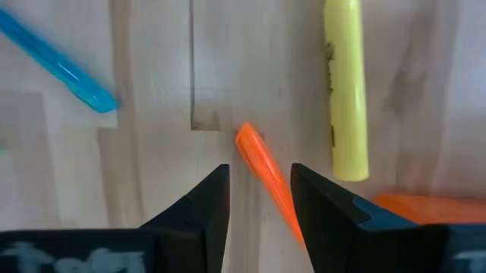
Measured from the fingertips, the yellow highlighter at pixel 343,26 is 80mm away.
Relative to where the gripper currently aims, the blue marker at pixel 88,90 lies 94mm to the left and 31mm up.
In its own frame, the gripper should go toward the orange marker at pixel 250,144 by 5mm to the left and 3mm up.
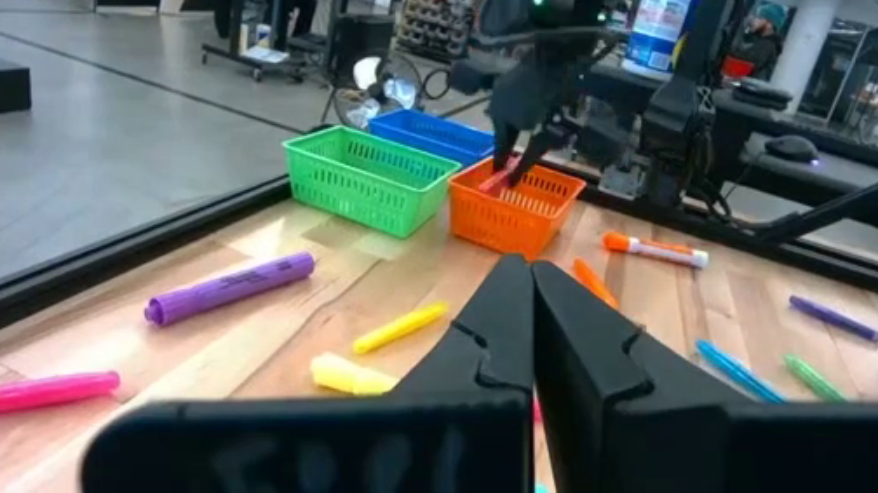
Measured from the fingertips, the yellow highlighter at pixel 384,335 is 217mm away.
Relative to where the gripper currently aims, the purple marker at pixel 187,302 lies 164mm to the left and 101mm down.
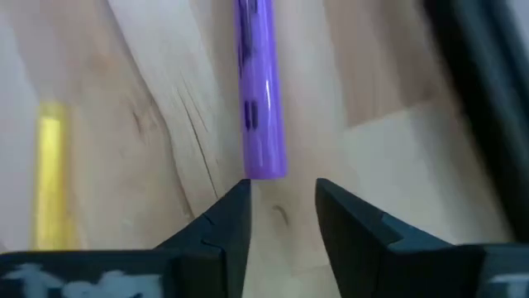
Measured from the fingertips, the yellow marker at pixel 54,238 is 109mm away.
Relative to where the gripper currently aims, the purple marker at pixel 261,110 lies 11mm to the left and 32mm up.
